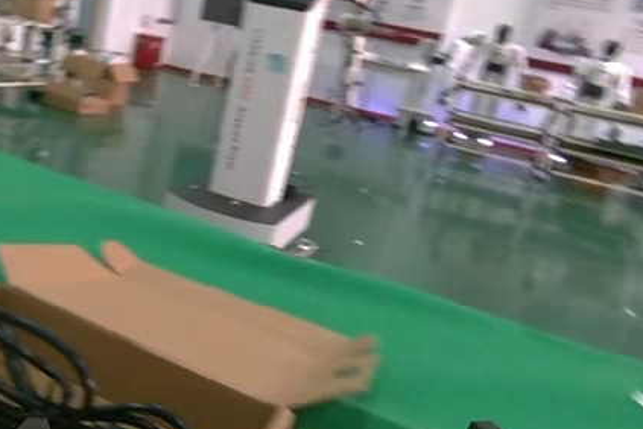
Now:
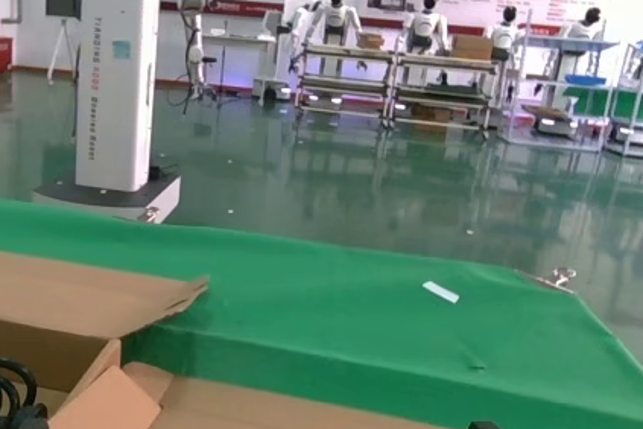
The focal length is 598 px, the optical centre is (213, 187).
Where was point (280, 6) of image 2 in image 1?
[437, 36]
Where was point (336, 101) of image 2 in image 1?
[485, 142]
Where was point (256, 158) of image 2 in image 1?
[391, 191]
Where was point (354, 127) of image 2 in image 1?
[501, 172]
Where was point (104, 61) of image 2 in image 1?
[258, 73]
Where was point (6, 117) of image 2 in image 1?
[148, 113]
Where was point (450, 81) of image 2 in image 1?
[623, 139]
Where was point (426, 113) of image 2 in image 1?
[589, 170]
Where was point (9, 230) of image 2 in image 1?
[161, 242]
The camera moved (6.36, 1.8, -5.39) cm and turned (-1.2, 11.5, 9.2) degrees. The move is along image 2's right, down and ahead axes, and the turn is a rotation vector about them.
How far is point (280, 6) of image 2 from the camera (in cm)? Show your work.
In image 1: (437, 36)
Lens distortion: small
Without the rotation = (437, 36) rotated by (1.2, -11.5, -9.2) degrees = (283, 7)
Shift in x = 283 - 280 = 3 px, too small to triangulate
Depth ~ 635.9 cm
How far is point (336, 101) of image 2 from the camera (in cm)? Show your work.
In image 1: (485, 142)
Lens distortion: small
Without the rotation = (485, 142) rotated by (1.2, -11.5, -9.2) degrees = (341, 102)
Shift in x = 341 - 336 = 5 px, too small to triangulate
Depth ~ 613.3 cm
